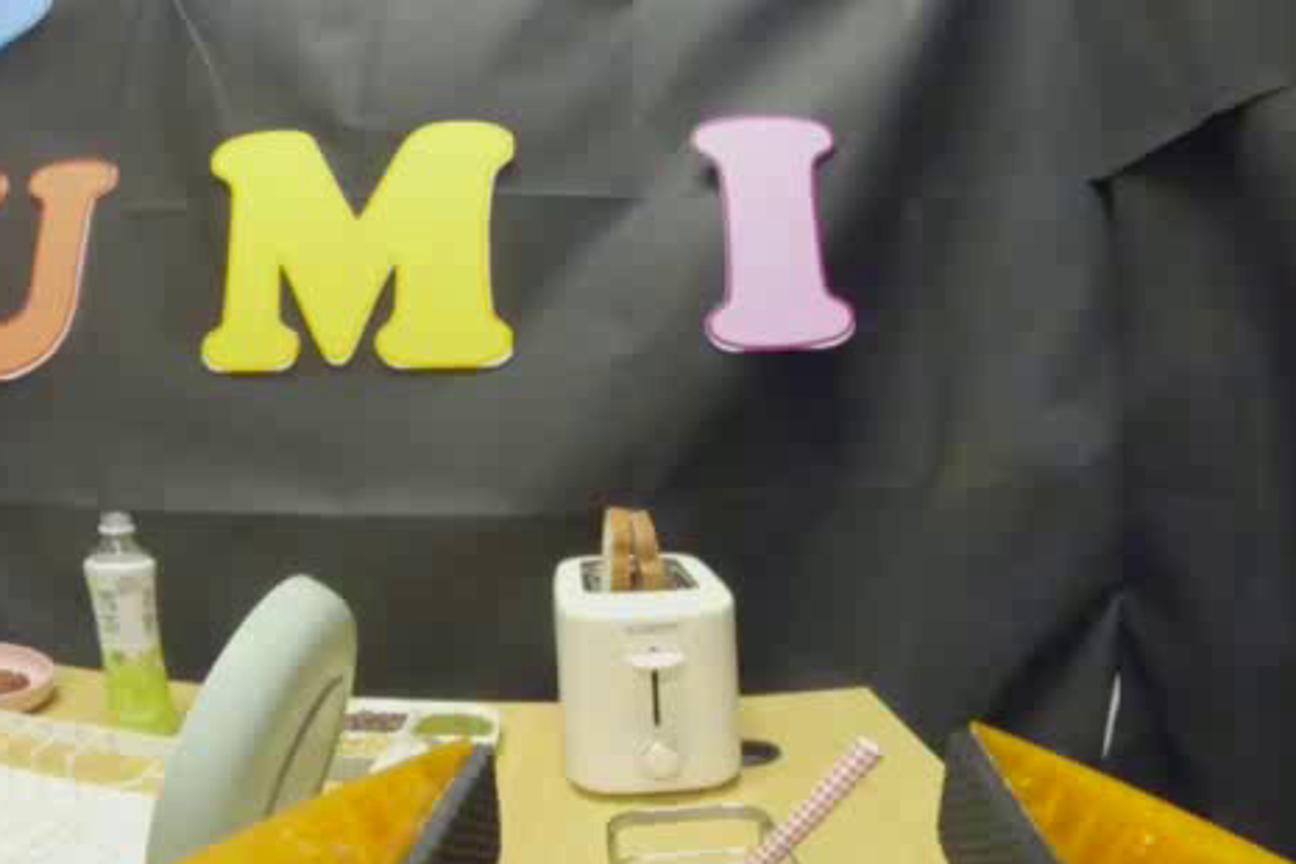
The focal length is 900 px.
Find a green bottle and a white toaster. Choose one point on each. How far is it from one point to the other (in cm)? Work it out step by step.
Green bottle: at (126, 625), depth ~ 58.5 cm
White toaster: at (645, 673), depth ~ 56.4 cm
Offset in the image plane ~ 43.1 cm
Depth offset = 58.5 - 56.4 = 2.1 cm
Straight-line distance = sqrt(offset in the image plane**2 + depth offset**2) = sqrt(43.1**2 + 2.1**2) = 43.2 cm
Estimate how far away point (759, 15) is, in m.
1.033
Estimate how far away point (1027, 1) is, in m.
1.066
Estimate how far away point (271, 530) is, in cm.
86.4
